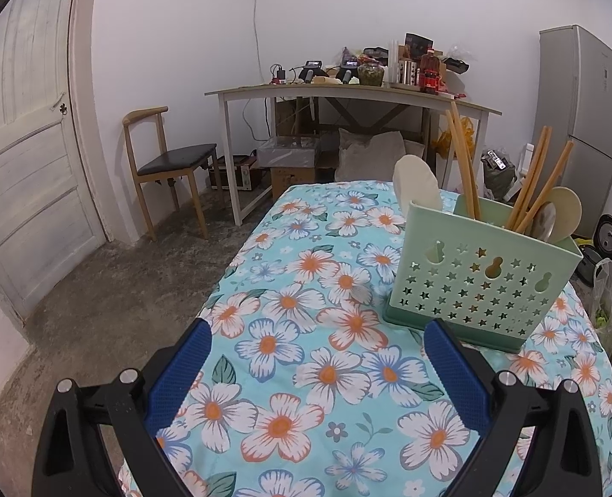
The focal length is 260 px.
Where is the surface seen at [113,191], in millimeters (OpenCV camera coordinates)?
(-1019, -303, 1096)

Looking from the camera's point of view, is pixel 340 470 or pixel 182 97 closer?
pixel 340 470

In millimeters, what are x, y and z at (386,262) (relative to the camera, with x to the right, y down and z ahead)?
(106, 19, 337)

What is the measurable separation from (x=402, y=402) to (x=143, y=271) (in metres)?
1.258

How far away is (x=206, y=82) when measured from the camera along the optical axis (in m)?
1.503

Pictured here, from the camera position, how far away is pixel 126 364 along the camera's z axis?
2.278 feet

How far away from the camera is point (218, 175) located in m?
1.524

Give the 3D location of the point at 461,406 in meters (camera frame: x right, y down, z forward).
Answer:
(0.051, 0.053, 0.065)

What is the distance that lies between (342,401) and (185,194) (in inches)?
68.60

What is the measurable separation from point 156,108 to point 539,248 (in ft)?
5.467

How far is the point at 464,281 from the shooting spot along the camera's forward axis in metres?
0.211

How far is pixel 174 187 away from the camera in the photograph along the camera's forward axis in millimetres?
1509

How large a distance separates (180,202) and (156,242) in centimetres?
40.9

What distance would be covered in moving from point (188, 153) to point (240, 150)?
891mm

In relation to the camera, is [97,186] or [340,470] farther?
[97,186]

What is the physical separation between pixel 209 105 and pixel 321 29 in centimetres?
113.7

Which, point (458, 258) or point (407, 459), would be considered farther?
point (458, 258)

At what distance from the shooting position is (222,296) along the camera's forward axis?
1.017 ft

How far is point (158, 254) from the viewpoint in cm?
120.5

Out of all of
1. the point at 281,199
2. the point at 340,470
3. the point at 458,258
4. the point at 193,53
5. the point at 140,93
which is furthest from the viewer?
the point at 193,53

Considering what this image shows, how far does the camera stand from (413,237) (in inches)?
8.37

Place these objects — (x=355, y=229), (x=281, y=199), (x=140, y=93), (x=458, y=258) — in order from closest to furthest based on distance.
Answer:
(x=458, y=258), (x=355, y=229), (x=281, y=199), (x=140, y=93)

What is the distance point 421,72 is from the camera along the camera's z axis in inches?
40.63
